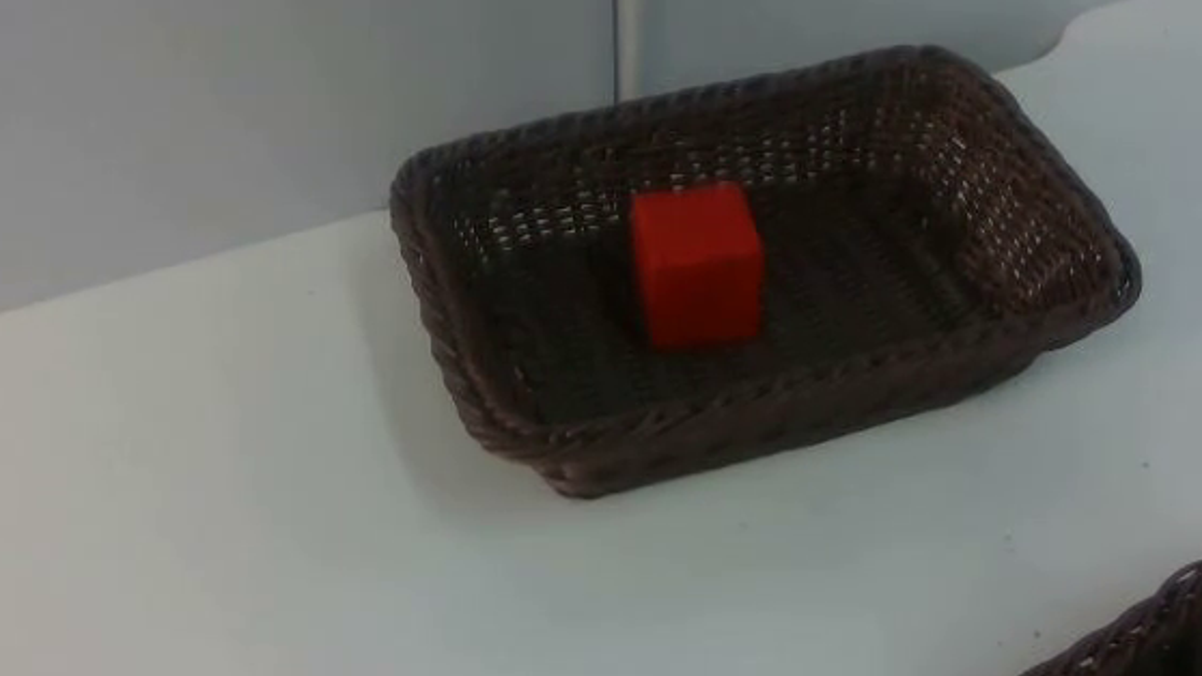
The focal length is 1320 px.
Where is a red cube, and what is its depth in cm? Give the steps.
Location: (696, 246)
Opposite edges: (692, 190), (709, 344)
Size in pixels = sqrt((709 - 692)**2 + (344 - 190)**2) = 155 px
Physical size ~ 6.8 cm
Distance = focal length * physical size / size in pixels = 1320 * 6.8 / 155 = 57.9 cm
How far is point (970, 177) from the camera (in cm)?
63.2
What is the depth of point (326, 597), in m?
0.543
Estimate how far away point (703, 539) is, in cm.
55.8
